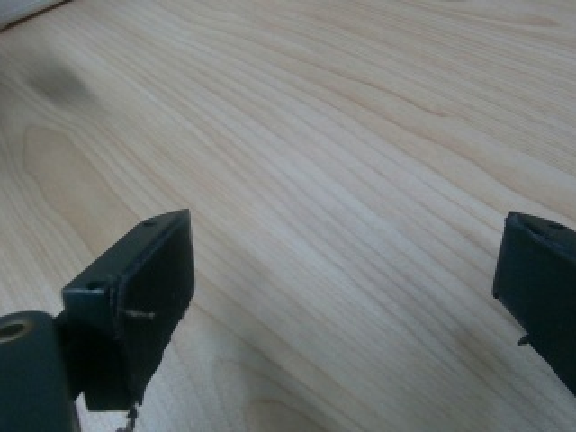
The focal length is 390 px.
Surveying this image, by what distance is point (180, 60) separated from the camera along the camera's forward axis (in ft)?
0.707

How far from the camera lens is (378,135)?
0.527 feet

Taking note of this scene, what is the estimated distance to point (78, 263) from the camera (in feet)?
0.466

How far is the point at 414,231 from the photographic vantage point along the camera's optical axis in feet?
0.430

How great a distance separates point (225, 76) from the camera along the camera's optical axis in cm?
20.1

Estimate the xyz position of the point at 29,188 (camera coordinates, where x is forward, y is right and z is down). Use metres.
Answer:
(0.169, -0.109, -0.012)

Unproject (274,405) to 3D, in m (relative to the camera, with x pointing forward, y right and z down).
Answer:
(0.105, -0.003, 0.051)

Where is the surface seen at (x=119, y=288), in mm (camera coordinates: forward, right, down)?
(65, -27, 12)

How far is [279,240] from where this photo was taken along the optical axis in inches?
5.37

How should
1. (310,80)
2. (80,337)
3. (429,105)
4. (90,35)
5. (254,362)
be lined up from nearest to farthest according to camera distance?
(80,337) → (254,362) → (429,105) → (310,80) → (90,35)

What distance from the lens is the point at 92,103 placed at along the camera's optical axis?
20.1 centimetres

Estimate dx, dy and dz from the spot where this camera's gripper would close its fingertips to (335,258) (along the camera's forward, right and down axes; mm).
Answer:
(17, 2, 8)

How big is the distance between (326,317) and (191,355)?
0.041 meters

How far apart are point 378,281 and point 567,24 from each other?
177 millimetres

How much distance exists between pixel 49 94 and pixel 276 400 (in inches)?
7.79

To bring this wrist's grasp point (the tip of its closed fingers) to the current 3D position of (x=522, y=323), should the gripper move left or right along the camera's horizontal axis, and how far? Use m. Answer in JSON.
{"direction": "right", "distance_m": 0.037}

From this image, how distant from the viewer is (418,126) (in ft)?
0.526

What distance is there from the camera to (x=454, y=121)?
16.0 cm

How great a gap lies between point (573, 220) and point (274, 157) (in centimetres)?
10.9

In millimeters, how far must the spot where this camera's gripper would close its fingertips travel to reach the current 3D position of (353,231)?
24

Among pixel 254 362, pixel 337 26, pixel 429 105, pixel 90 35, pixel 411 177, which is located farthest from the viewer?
pixel 90 35

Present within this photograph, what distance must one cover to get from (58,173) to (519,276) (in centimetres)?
17.7

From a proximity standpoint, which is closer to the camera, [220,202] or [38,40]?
[220,202]

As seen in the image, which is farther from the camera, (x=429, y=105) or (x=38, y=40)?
(x=38, y=40)

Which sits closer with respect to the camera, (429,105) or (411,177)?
(411,177)

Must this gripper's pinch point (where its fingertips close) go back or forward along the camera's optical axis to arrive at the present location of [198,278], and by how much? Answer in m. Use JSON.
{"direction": "forward", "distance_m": 0.020}

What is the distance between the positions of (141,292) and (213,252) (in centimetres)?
6.6
